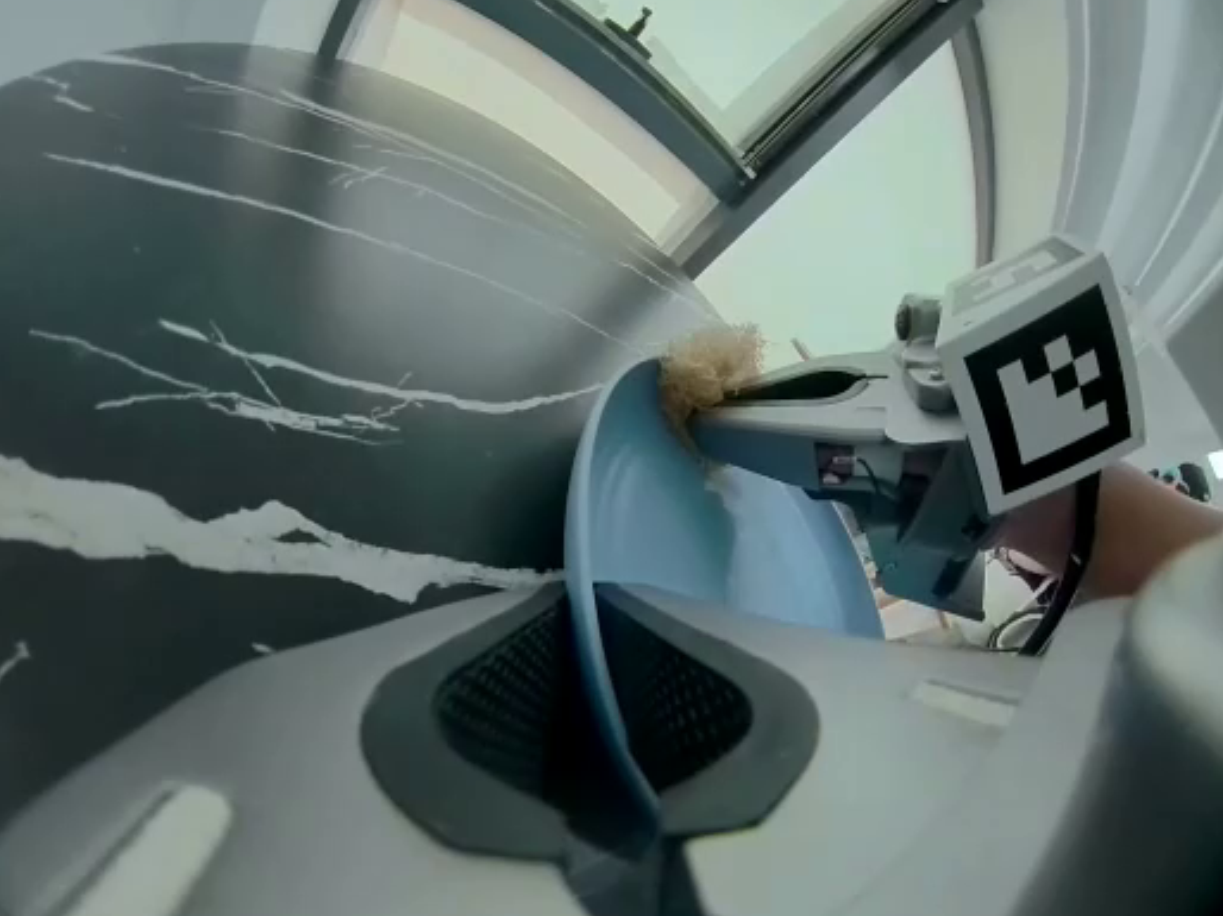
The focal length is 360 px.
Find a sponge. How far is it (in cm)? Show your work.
Location: (717, 362)
Opposite edges: (681, 341), (727, 393)
Size in the image = √((727 - 681)² + (393 - 341)²) = 69 px
Actual size ≈ 3.8 cm
Distance = focal length · actual size / size in the image = 360 · 3.8 / 69 = 19.8 cm
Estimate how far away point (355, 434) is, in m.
0.101
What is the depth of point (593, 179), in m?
0.767
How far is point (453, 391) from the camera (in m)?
0.134
